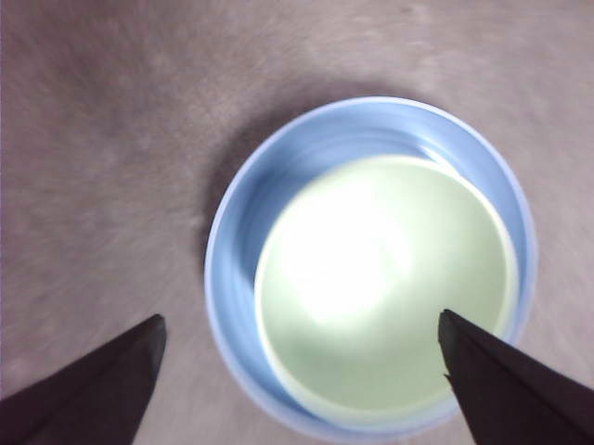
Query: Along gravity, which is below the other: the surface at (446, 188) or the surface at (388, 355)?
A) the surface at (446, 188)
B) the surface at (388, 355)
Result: B
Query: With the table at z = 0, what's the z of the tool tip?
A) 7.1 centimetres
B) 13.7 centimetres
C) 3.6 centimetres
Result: B
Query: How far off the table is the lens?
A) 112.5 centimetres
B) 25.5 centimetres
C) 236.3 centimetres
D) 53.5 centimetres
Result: B
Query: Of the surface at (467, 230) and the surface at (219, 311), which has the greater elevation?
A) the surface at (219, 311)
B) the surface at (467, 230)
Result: B
